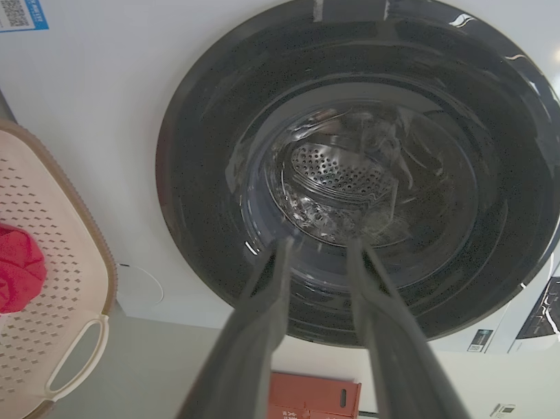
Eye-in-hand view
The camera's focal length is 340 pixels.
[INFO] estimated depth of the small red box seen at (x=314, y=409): 2.054 m
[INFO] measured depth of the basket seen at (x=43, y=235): 0.470 m
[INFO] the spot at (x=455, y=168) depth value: 0.383 m
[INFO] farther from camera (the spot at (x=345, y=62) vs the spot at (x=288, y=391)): the spot at (x=288, y=391)
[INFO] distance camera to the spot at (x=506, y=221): 0.388 m
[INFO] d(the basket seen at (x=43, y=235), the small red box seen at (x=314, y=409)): 2.072 m
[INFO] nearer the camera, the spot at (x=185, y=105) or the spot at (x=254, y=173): the spot at (x=185, y=105)
